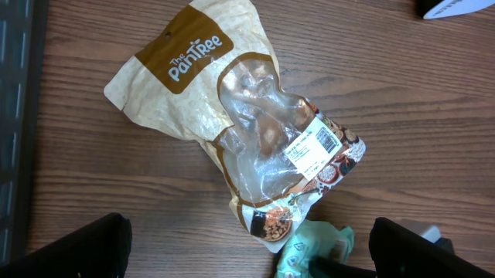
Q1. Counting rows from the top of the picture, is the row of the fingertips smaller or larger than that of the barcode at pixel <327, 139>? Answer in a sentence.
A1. The row number is larger for the fingertips.

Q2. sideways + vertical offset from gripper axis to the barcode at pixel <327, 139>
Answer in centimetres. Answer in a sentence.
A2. It's 7.5 cm to the right and 3.1 cm down in the gripper's frame.

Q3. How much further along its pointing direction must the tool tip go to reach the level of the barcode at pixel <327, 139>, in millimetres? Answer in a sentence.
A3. The barcode at pixel <327, 139> lies ahead of the gripper tips, along the gripper axis, by 141 mm.

